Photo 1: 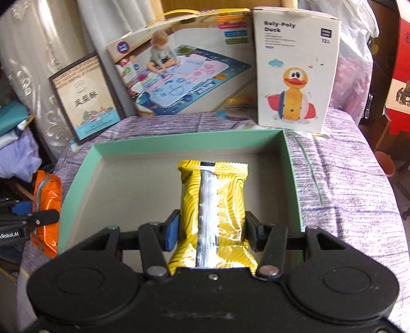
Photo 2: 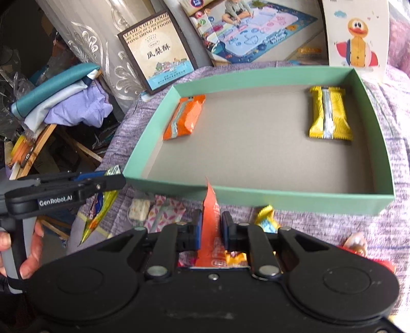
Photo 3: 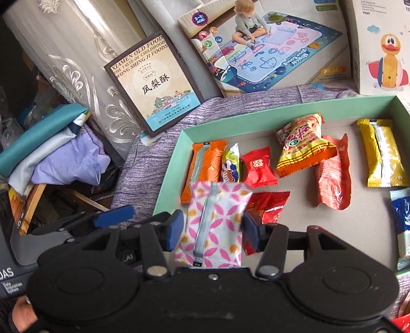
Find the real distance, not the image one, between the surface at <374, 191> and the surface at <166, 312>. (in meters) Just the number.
0.262
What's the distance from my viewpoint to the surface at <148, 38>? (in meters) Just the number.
0.343
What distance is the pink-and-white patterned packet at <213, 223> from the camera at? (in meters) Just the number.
0.130
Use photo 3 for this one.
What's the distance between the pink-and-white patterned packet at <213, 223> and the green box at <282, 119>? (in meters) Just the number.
0.214
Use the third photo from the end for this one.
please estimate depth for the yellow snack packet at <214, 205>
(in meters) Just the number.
0.130
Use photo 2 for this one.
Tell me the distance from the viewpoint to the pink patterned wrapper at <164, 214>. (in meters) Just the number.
0.282
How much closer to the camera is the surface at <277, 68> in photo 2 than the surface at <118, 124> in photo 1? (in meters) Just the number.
0.172
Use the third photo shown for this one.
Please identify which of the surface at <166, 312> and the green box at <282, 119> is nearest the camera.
surface at <166, 312>
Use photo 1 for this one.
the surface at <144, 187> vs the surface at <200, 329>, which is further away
surface at <144, 187>
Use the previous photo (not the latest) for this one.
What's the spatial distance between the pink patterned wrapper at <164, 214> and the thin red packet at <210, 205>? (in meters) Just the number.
0.171
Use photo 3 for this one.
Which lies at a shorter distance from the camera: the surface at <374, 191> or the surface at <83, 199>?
surface at <374, 191>
